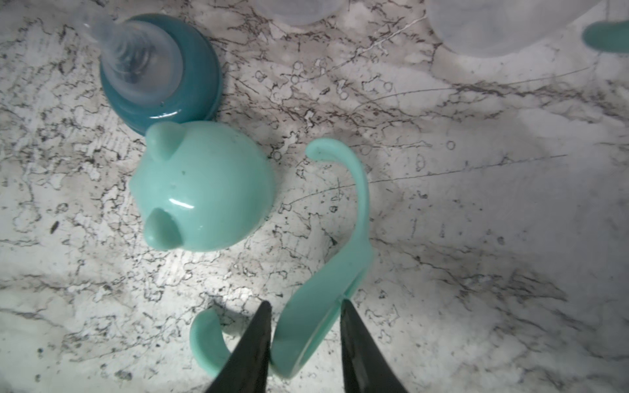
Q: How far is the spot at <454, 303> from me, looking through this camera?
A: 5.6 in, roughly.
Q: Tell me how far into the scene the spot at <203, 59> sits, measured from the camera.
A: Roughly 5.0 in from the viewpoint.
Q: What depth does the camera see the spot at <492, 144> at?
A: Maybe 5.7 in.
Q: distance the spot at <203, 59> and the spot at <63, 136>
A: 4.2 in
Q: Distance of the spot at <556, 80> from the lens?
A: It's about 5.7 in away.
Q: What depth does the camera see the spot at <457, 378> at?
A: The camera is 5.6 in from the spot at <457, 378>.
